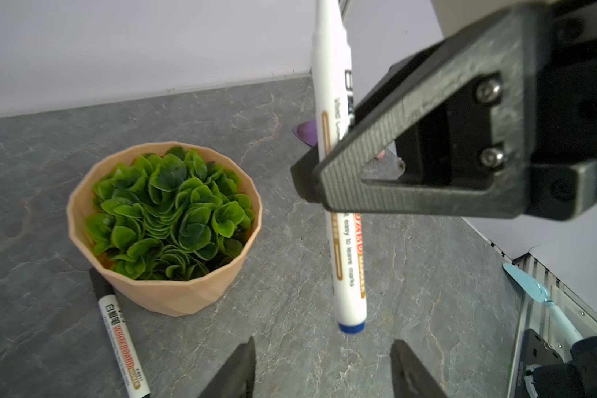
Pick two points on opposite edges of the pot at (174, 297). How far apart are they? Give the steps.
Actual size ≈ 13.7 cm
Opposite edges: (112, 285), (221, 154)
Apparent size = √((221 - 112)² + (285 - 154)²) = 170 px
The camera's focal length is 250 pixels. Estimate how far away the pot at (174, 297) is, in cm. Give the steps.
Depth = focal length · actual size / apparent size = 250 · 13.7 / 170 = 20.1 cm
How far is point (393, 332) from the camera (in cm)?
34.9
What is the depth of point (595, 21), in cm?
7.3
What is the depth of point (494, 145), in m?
0.09
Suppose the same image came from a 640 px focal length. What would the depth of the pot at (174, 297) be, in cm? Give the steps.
Depth = focal length · actual size / apparent size = 640 · 13.7 / 170 = 51.6 cm
